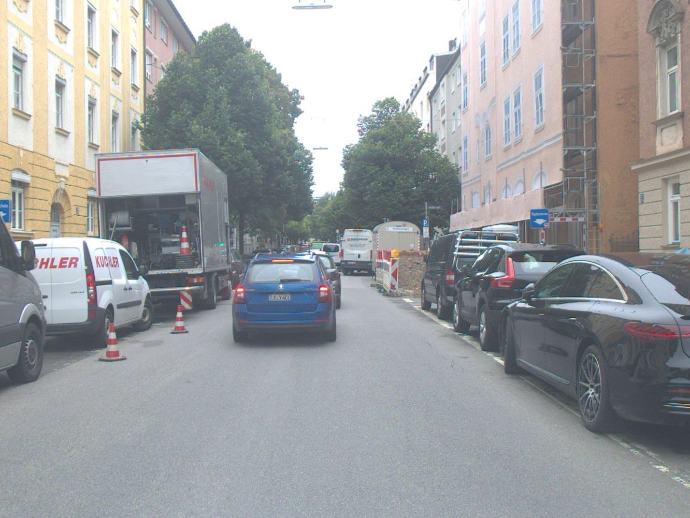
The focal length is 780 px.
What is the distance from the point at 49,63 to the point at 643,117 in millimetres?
20091

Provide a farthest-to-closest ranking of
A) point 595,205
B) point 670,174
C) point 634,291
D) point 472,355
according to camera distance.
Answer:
point 595,205 → point 670,174 → point 472,355 → point 634,291

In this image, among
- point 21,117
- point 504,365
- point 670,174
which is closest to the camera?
point 504,365

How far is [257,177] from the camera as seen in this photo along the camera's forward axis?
118 feet

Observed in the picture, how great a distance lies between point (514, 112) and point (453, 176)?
64.4 feet

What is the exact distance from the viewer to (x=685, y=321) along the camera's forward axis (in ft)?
19.8

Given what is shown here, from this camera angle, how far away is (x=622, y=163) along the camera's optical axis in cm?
2670

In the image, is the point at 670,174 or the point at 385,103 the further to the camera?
the point at 385,103

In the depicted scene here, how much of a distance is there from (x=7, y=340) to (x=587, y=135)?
78.2ft

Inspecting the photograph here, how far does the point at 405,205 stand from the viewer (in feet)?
173

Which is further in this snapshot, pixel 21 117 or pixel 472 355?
pixel 21 117

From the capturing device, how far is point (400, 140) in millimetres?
54675

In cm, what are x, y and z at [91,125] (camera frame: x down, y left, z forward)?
(-556, 1104, 3354)

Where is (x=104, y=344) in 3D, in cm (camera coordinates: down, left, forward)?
(134, 397, 1280)

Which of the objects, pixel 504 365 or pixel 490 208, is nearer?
pixel 504 365

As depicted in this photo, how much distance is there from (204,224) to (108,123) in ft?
60.6

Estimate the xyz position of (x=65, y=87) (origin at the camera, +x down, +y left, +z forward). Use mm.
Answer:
(-6302, 10780, 29643)

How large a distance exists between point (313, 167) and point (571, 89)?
2431 centimetres

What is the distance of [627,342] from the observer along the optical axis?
6.44 metres

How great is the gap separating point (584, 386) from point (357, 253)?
128ft

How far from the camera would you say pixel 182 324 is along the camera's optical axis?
15.0m

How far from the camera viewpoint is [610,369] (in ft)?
22.1

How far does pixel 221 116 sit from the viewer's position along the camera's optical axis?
120 ft
